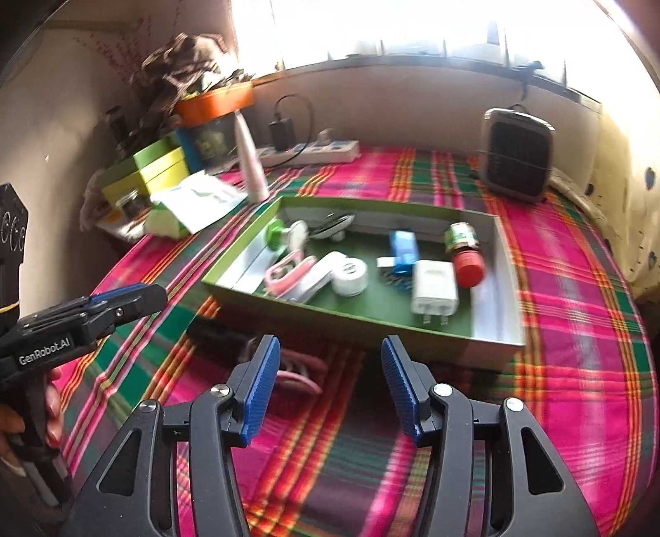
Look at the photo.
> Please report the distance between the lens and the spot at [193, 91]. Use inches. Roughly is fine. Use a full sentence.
Measured from the camera, the spot at [193, 91] is 18 in away.
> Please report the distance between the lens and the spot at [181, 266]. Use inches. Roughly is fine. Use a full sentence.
Measured from the camera, the spot at [181, 266] is 11 in away.
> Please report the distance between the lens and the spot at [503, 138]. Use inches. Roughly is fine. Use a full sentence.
Measured from the camera, the spot at [503, 138] is 10 in away.
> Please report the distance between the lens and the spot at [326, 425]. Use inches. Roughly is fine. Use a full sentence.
Measured from the camera, the spot at [326, 425] is 5 in away.
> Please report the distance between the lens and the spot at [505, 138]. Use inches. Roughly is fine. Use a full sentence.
Measured from the camera, the spot at [505, 138] is 10 in away.
